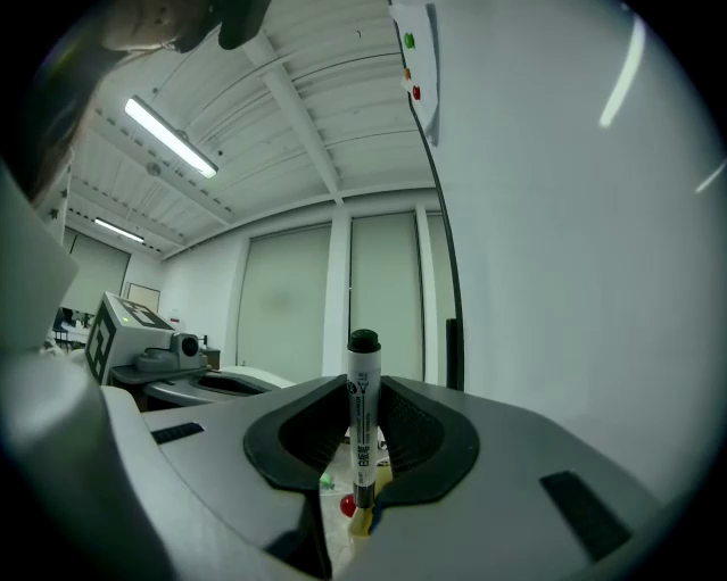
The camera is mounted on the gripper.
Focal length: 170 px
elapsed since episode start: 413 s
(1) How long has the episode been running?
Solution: It has been running for 413 s.
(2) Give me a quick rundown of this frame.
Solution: A gripper is holding a marker upright between its dark fingers, next to a big glossy white board on the right. Behind it is a room with tall covered windows and a beamed ceiling, and another device with black-and-white tag patterns sits on the left.
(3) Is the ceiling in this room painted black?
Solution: No, the ceiling is white.
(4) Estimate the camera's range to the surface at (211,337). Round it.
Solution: roughly 2.2 m
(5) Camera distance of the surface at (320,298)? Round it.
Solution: roughly 2.1 m
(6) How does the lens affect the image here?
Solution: Strong fisheye distortion with dark corners
